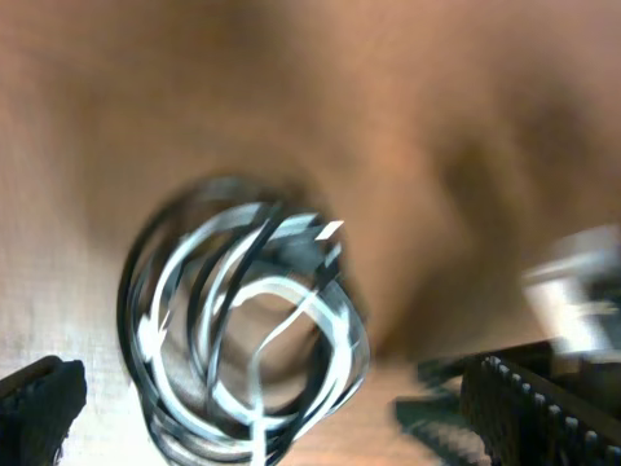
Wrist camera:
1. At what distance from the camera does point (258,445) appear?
Point (258,445) sits about 230 millimetres away.
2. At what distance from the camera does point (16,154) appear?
Point (16,154) sits about 182 millimetres away.
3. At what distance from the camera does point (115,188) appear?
Point (115,188) sits about 200 millimetres away.
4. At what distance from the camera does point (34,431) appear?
Point (34,431) sits about 78 millimetres away.
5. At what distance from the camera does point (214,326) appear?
Point (214,326) sits about 219 millimetres away.
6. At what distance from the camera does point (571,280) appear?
Point (571,280) sits about 166 millimetres away.
